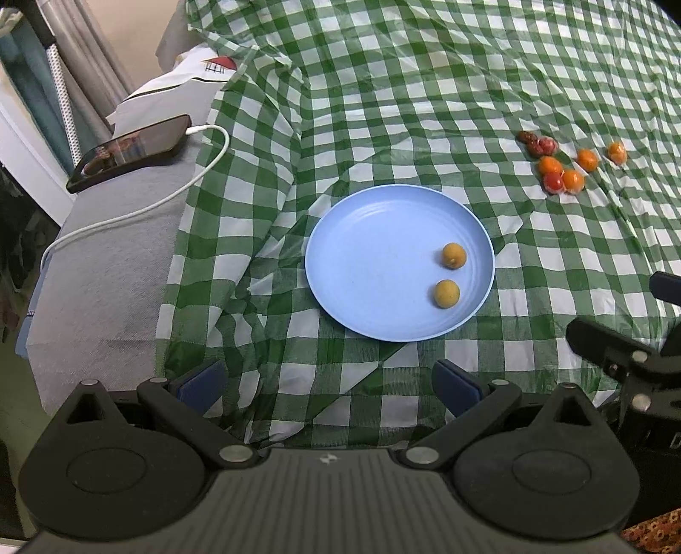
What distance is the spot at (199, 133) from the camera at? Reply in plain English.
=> The spot at (199, 133) sits about 31.3 centimeters away.
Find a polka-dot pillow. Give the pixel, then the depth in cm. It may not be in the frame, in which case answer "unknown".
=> unknown
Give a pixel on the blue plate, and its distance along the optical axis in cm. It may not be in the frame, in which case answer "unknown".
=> (361, 238), 35.6 centimeters
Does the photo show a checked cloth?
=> Yes.
